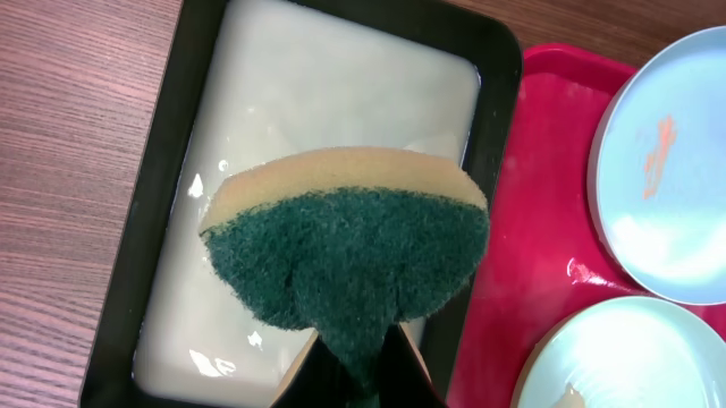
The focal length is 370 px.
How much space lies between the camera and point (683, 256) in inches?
10.50

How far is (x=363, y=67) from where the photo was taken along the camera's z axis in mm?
236

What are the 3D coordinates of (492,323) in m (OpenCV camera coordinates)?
(0.088, 0.081, 0.249)

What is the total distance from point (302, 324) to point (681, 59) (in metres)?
0.301

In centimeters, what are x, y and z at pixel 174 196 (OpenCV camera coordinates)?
(-11.3, -0.5, 21.8)

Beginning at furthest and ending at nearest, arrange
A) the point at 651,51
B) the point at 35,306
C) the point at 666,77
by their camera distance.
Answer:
the point at 651,51, the point at 666,77, the point at 35,306

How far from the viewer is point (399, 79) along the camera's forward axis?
239 mm

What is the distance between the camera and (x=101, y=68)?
0.217 metres

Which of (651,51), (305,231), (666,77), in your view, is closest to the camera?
(305,231)

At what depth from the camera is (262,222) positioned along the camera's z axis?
2.52 inches

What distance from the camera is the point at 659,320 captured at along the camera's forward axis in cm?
25.9

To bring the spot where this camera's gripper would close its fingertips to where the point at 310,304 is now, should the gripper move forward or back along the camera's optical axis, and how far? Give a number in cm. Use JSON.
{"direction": "back", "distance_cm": 2.4}

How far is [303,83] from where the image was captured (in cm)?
23.1

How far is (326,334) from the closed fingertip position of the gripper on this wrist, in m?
0.024

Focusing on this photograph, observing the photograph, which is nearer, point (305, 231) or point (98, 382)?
point (305, 231)

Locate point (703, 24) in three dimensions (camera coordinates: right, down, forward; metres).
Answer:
(0.259, -0.137, 0.278)

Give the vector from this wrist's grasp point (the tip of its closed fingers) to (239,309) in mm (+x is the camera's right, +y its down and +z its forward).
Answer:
(-75, 31, 130)

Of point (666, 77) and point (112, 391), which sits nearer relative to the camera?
point (112, 391)

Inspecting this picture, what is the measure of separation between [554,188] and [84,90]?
30.6 centimetres

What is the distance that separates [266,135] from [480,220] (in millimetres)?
185

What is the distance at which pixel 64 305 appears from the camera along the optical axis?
0.214 m

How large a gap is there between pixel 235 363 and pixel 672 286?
304 millimetres

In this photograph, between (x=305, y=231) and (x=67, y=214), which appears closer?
(x=305, y=231)

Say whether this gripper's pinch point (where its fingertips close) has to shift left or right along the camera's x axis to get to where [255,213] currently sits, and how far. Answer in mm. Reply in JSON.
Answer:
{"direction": "left", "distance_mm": 18}

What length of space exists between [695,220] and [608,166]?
83 millimetres

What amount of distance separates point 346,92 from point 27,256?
21.1cm

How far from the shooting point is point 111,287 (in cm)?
17.8
